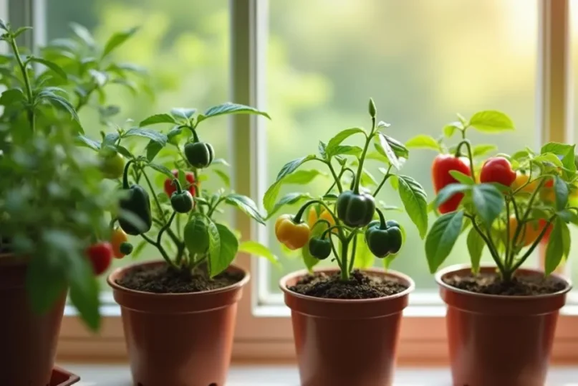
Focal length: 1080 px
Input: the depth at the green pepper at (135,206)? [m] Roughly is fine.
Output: 1.00
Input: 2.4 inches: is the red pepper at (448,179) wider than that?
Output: No
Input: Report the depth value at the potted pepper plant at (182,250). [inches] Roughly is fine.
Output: 44
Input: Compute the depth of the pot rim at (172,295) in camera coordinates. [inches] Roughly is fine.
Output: 42
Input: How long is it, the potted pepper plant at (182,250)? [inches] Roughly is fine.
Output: 11
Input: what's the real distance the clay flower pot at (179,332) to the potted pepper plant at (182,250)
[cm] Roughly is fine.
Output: 9
